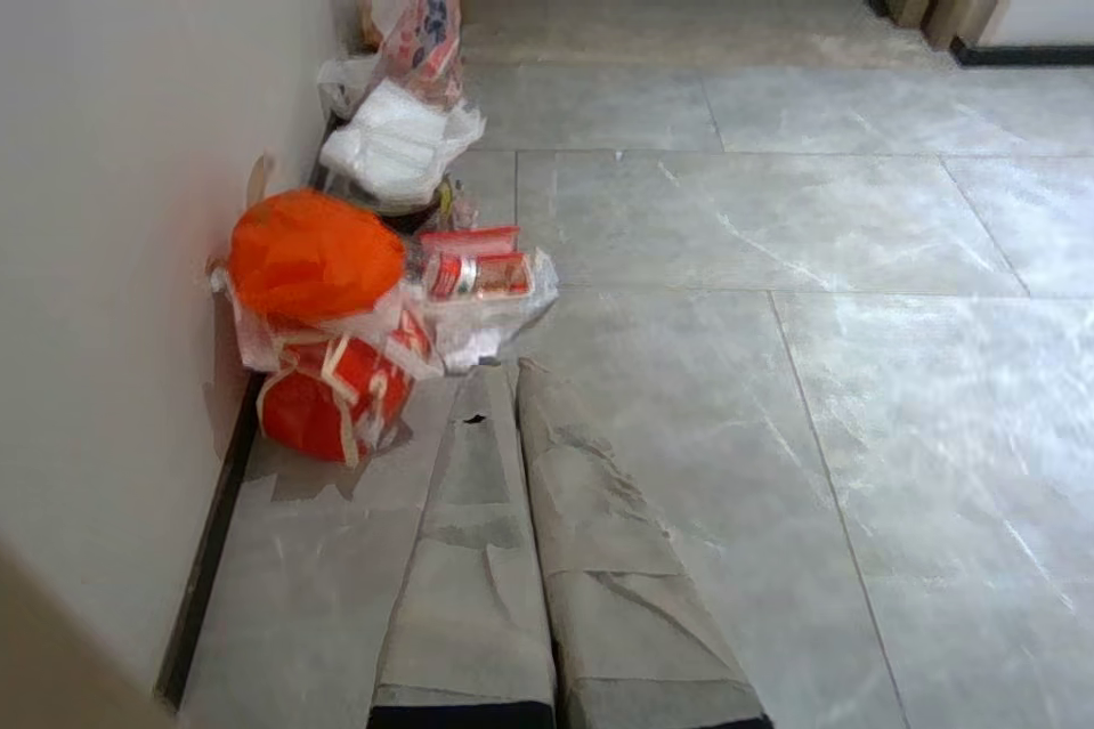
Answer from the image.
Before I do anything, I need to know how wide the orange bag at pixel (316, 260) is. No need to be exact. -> 7in
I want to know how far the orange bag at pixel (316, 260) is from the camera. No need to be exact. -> 31in
